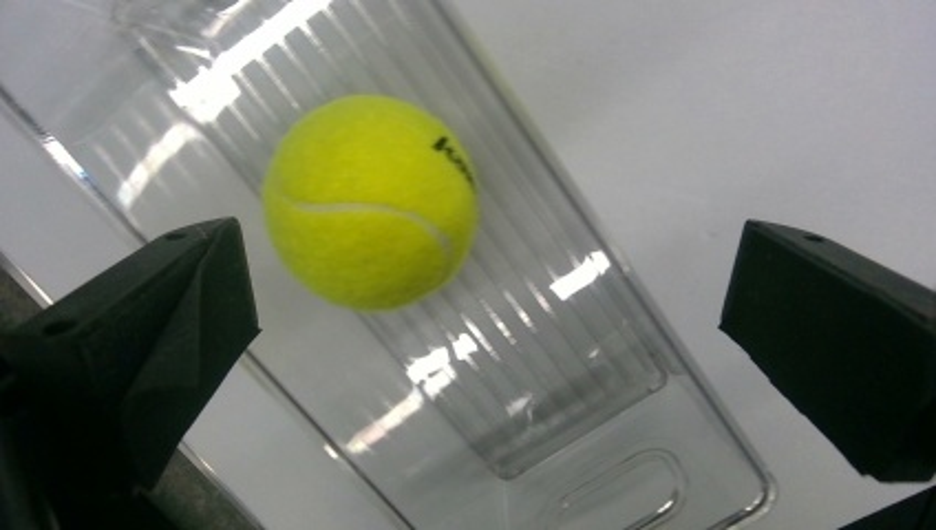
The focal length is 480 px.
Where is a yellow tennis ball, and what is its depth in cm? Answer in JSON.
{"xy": [369, 202], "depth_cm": 12.7}
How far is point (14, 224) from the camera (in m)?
0.195
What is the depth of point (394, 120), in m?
0.133
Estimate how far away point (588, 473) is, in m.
0.225
